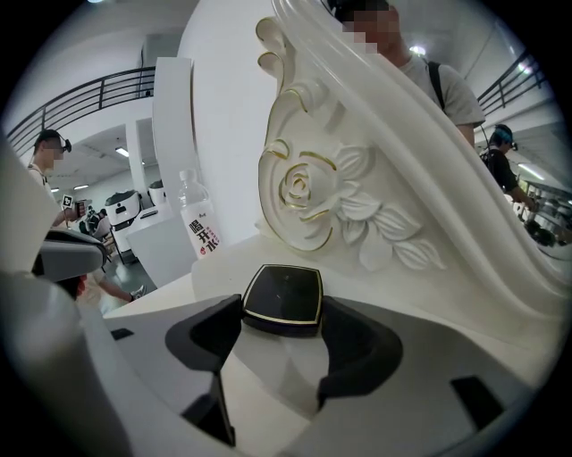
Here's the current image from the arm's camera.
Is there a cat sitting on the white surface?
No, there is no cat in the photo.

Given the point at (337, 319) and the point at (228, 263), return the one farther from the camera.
The point at (228, 263).

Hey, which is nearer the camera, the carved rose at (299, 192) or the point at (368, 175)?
The point at (368, 175).

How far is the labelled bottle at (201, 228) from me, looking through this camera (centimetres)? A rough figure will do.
23 cm.

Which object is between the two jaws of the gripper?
The black object with gold trim

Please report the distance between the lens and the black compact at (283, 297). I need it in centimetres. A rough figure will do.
10 cm.

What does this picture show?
A gripper's black jaws are around a dark, gold-edged object on a white surface beside ornate white carving, with people in a large room behind.

